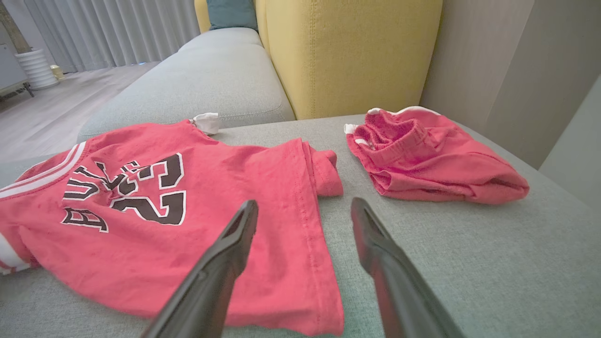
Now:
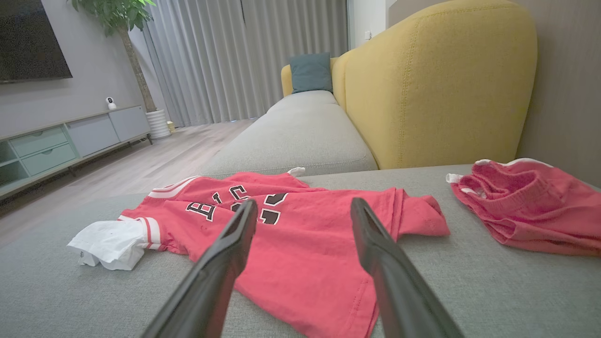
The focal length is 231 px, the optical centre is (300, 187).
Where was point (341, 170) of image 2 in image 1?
[254, 121]
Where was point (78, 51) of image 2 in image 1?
out of view
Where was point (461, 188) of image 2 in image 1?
[355, 138]
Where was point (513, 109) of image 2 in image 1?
[418, 55]
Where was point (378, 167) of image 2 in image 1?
[295, 117]
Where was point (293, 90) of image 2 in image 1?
[210, 26]
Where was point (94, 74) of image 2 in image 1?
out of view
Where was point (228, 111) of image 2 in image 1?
[133, 51]
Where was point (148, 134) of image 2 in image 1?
[26, 83]
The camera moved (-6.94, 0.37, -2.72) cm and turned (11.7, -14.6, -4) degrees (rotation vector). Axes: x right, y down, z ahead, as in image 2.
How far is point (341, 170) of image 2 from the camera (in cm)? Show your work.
Match in image 1: (254, 121)
Lens distortion: small
With the camera's turn undone = (254, 121) rotated by (-11.7, 14.6, 4) degrees = (317, 170)
Parallax in x = 317 − 341 = -24 px
Pixels from centre = 317 − 300 = 17 px
Depth = (focal length × move right − pixels from centre × move ahead) / parallax = (231 × (-6.94) − 17 × (-2.72)) / (-24) = (-1603.14 − (-46.24)) / (-24) = -1556.9 / (-24) = 64.9 cm
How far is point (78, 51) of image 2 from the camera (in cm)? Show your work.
Match in image 1: out of view, so can't triangulate
Depth by eye ≈ 237.1 cm
